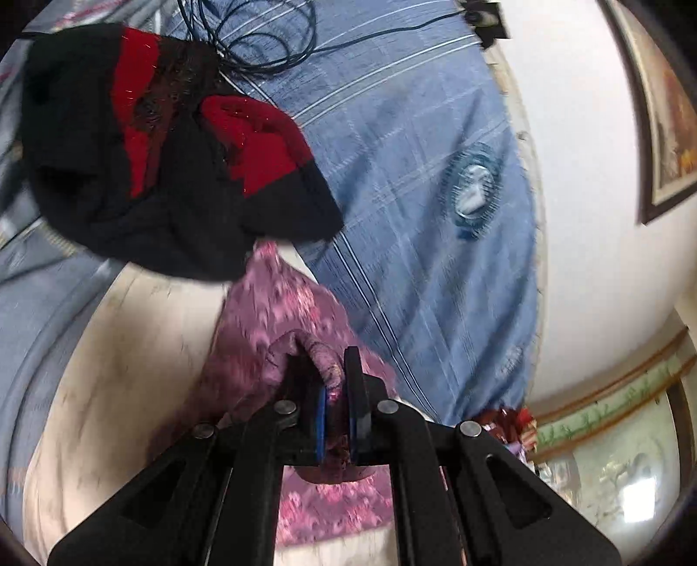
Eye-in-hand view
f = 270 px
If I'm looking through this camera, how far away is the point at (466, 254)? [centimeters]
42.6 centimeters
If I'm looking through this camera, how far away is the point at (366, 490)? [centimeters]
24.1 centimeters
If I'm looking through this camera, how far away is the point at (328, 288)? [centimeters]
40.2 centimeters
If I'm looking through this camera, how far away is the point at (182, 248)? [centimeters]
17.6 centimeters
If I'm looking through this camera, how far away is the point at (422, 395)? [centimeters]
62.3 centimeters
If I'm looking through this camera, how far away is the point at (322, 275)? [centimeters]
38.9 centimeters
